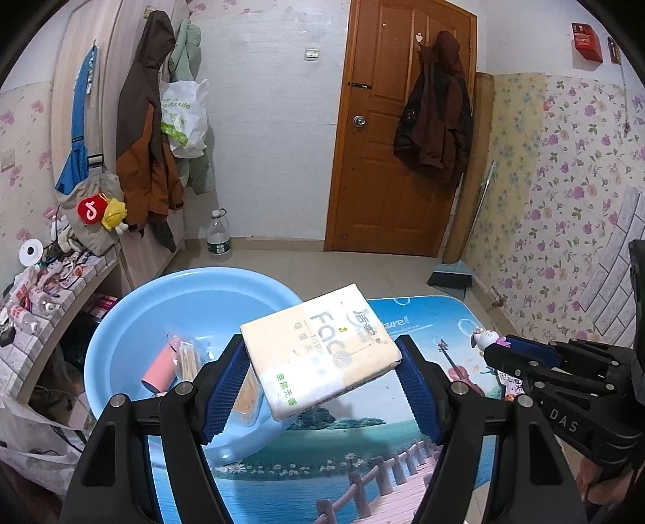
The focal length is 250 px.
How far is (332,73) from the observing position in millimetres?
1109

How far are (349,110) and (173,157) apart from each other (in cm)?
101.2

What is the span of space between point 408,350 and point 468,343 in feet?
1.169

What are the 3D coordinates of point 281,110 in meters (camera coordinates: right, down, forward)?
(-0.240, -0.958, 1.219)

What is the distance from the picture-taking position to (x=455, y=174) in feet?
4.425

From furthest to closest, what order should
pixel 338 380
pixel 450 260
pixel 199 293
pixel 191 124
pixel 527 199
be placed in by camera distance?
pixel 450 260, pixel 527 199, pixel 191 124, pixel 199 293, pixel 338 380

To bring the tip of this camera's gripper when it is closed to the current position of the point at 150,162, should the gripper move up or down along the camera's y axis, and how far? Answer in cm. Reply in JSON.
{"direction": "up", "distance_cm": 47.0}

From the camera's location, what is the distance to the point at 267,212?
158.7 centimetres

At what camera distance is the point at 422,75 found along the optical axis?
3.367ft

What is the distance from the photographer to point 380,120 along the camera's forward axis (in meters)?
1.288

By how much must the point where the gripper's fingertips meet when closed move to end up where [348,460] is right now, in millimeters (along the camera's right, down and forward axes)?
(28, 165, 76)

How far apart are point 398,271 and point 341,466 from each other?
1533 millimetres

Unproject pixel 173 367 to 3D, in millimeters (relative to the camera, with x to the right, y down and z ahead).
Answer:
(-186, 120, 255)

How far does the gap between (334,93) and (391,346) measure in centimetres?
153.6

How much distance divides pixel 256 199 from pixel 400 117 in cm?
107.3

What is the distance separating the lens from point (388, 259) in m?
1.749

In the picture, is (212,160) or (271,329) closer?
(271,329)

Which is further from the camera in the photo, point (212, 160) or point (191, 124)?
point (212, 160)

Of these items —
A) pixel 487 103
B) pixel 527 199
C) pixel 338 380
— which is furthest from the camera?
pixel 487 103

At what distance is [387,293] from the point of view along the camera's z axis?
4.673ft

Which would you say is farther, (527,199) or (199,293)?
(527,199)

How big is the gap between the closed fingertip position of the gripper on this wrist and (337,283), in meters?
1.340

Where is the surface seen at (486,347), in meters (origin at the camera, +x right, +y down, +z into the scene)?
(0.130, 0.059, 0.158)

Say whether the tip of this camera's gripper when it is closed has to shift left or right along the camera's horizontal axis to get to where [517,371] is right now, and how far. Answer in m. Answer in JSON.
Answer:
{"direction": "right", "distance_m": 0.135}

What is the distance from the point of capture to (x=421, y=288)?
1.489 meters

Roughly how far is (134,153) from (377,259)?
158.6 cm

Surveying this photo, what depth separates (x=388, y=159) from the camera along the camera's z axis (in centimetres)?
143.1
